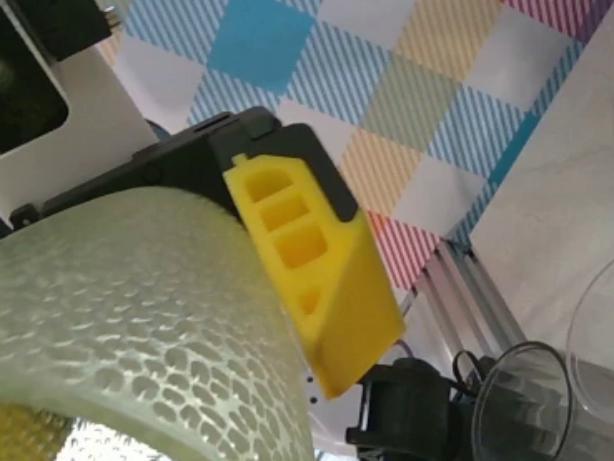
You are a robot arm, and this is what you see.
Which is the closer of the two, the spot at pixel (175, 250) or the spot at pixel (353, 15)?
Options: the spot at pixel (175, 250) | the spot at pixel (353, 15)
the spot at pixel (175, 250)
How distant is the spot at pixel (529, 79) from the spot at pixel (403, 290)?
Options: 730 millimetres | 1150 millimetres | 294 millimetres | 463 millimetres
294 millimetres
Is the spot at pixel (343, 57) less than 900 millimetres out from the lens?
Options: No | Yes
Yes
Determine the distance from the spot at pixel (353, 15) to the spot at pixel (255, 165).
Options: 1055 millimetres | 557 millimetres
557 millimetres
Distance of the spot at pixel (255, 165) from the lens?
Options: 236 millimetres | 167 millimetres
167 millimetres
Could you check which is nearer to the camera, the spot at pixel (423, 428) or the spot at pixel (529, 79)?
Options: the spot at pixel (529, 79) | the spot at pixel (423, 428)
the spot at pixel (423, 428)
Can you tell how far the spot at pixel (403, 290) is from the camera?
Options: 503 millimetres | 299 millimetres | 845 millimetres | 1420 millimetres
845 millimetres
